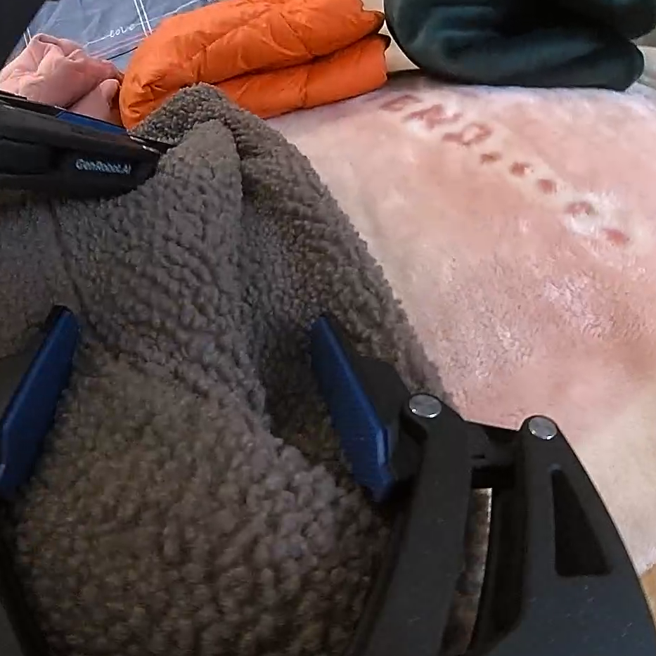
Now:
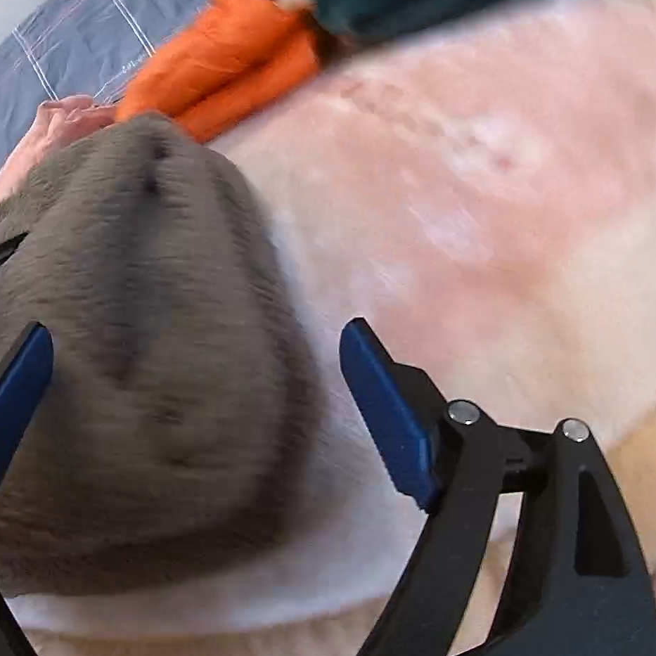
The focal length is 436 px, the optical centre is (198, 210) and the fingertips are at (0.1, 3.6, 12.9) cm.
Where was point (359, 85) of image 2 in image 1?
[438, 114]
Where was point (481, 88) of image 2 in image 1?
[585, 157]
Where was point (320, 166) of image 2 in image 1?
[405, 192]
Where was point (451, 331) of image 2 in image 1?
[576, 401]
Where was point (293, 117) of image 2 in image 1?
[353, 127]
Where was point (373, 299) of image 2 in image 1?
[489, 354]
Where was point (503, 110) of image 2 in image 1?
[610, 185]
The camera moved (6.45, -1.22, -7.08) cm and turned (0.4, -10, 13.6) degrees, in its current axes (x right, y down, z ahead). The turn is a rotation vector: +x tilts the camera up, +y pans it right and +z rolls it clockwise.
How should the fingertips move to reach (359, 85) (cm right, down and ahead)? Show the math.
Same point in image 1: (438, 114)
Lens distortion: too large to triangulate
Depth ≈ 29.8 cm
Right of the camera ≈ 11.9 cm
Down from the camera ≈ -9.3 cm
Offset = (right, down, depth) − fingertips = (11.9, -9.3, 29.8) − (0.1, 3.6, 12.9) = (11.8, -12.9, 16.9) cm
Is that point where the fingertips would close? no
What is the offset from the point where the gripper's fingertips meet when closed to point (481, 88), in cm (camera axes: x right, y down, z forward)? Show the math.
Same point in image 1: (585, 157)
Lens distortion: too large to triangulate
Depth ≈ 19.9 cm
Right of the camera ≈ 15.8 cm
Down from the camera ≈ -6.8 cm
Offset = (right, down, depth) − fingertips = (15.8, -6.8, 19.9) − (0.1, 3.6, 12.9) = (15.7, -10.4, 7.0) cm
Is that point where the fingertips would close? no
